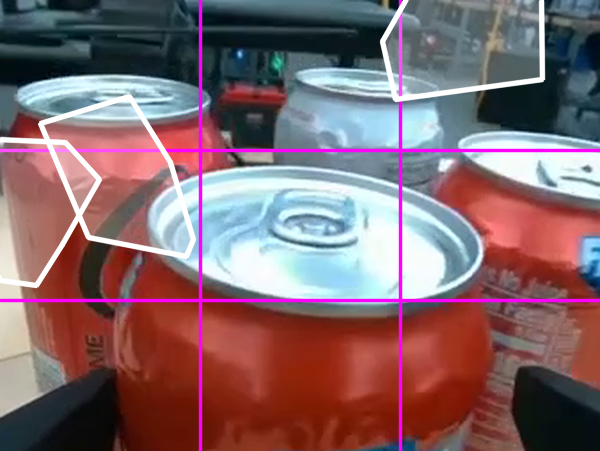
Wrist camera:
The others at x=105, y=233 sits 0.079 metres from the gripper's fingertips.
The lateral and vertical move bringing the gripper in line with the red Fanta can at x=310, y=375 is 0.005 metres left and 0.011 metres up.
